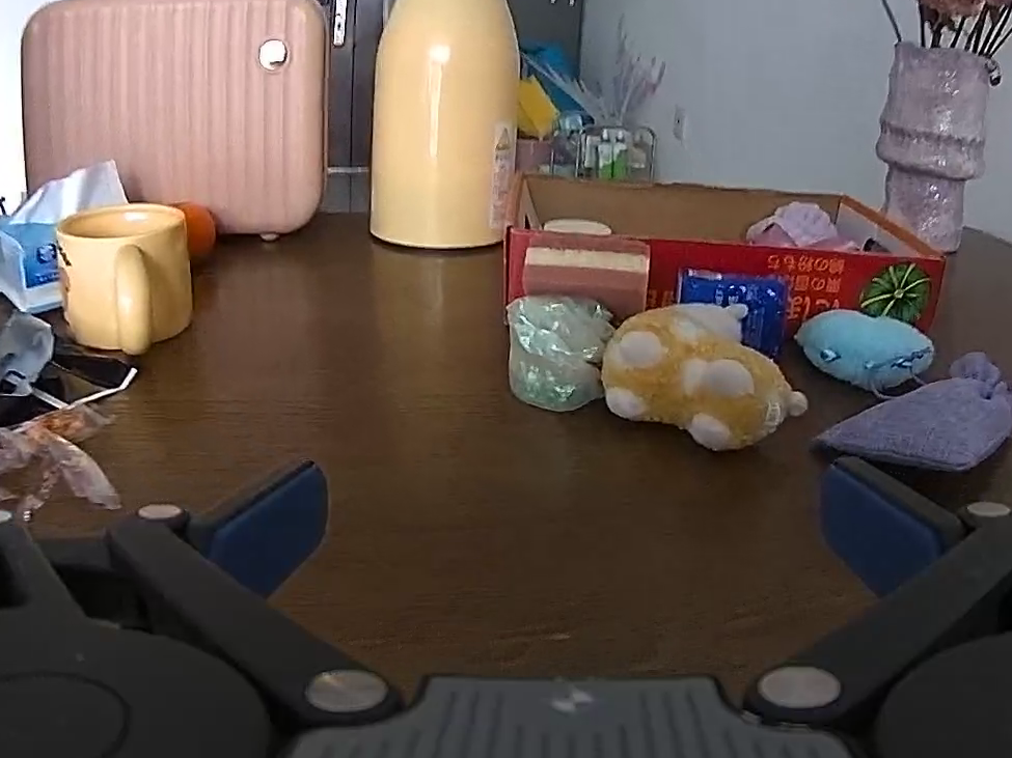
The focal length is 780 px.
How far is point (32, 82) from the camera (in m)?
0.570
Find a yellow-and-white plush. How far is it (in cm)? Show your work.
Location: (676, 364)
Edge pixels: (645, 311), (738, 448)
Size in the image = √((738 - 645)² + (448 - 311)²) = 166 px
Actual size ≈ 8.9 cm
Depth = focal length × actual size / size in the image = 780 × 8.9 / 166 = 41.8 cm
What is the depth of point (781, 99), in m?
1.663
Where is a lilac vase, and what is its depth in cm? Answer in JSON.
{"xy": [930, 143], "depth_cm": 82.5}
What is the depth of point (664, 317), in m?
0.414
